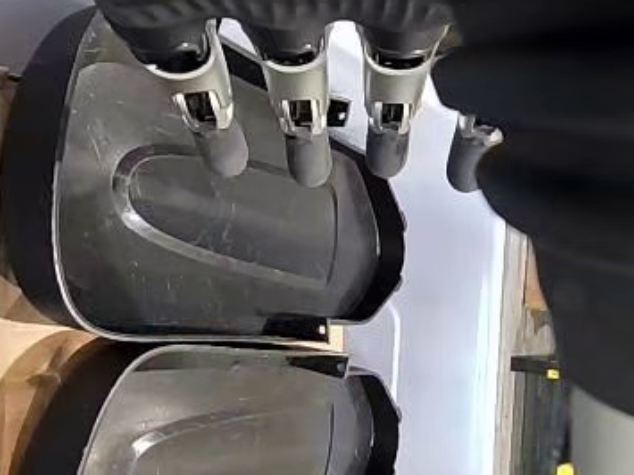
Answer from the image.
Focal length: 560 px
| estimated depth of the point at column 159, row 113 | 29 centimeters. |
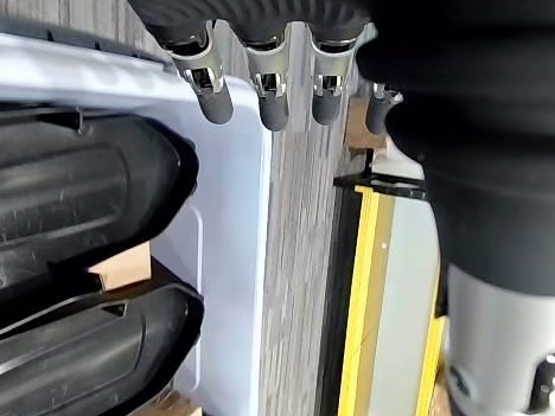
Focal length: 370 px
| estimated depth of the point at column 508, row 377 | 6 centimeters. |
